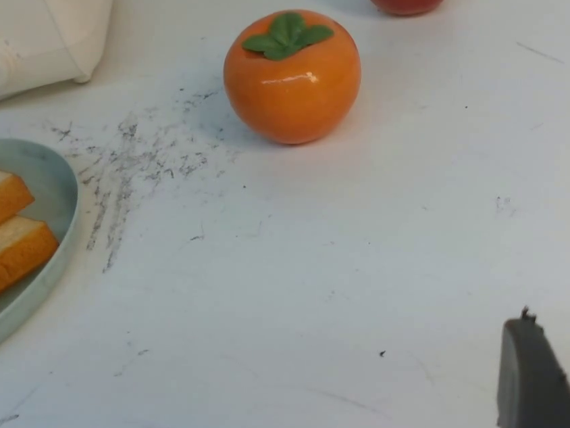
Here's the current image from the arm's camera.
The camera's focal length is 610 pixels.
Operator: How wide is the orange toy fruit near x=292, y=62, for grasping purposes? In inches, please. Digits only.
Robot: 3.3
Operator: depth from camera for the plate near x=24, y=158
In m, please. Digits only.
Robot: 0.388
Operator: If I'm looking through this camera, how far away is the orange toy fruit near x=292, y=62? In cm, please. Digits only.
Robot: 34.3
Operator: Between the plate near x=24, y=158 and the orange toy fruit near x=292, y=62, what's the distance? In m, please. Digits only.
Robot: 0.185
